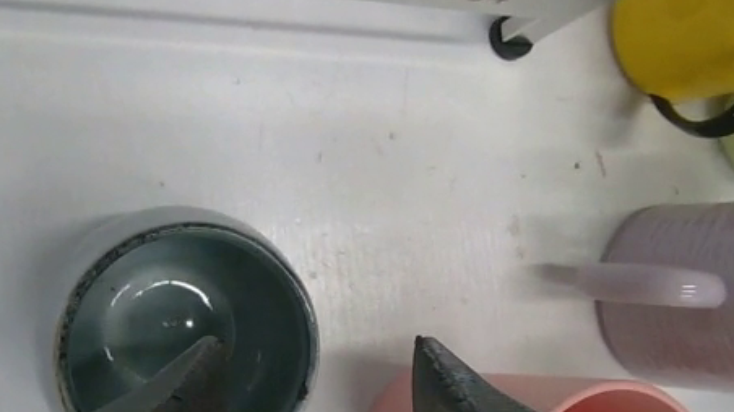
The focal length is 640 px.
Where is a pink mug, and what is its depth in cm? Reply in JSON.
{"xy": [716, 297], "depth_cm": 27.7}
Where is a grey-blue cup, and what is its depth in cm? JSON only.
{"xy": [164, 278], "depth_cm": 26.4}
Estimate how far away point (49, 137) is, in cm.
25.8
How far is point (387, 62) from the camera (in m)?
0.307
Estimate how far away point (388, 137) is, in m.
0.307
